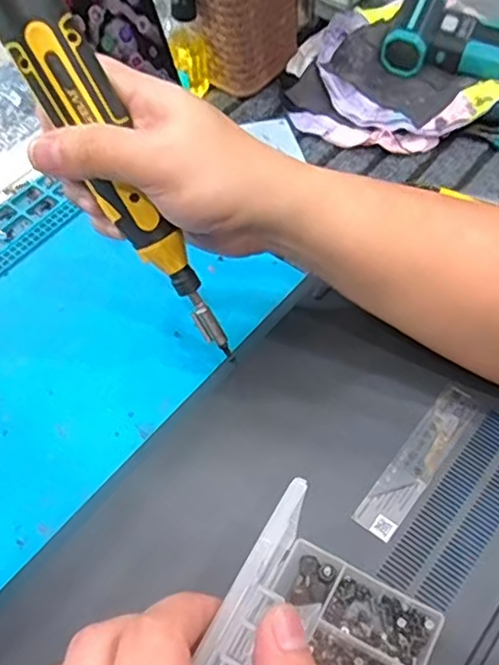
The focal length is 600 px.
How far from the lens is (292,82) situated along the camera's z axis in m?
0.592

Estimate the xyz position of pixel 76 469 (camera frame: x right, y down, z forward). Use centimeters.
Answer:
(-10.6, 8.7, 37.3)

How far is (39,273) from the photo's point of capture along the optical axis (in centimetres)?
47.0

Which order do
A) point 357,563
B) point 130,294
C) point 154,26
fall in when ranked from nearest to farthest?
point 357,563 → point 130,294 → point 154,26

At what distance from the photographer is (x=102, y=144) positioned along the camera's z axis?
312 millimetres

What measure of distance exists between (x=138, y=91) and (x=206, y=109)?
37mm

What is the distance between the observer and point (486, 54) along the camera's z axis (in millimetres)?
531

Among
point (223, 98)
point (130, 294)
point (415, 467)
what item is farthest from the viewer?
point (223, 98)

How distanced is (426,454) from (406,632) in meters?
0.103

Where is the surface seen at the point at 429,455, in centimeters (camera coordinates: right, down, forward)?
(10.7, 7.4, 34.3)

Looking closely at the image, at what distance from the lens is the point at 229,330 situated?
43.3 cm

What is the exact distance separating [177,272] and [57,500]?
0.506 ft

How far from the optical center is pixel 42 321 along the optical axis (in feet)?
1.451

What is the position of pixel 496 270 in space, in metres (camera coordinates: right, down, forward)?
(0.131, -0.031, 0.318)

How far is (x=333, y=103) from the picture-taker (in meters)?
0.556

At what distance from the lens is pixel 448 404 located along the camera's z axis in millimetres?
361

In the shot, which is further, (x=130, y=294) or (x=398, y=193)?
(x=130, y=294)

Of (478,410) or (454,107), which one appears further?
(454,107)

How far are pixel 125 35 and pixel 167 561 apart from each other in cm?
38.9

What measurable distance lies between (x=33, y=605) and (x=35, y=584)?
0.43 inches

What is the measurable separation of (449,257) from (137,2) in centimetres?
32.4

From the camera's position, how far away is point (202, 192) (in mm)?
317

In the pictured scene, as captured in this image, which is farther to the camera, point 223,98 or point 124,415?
point 223,98
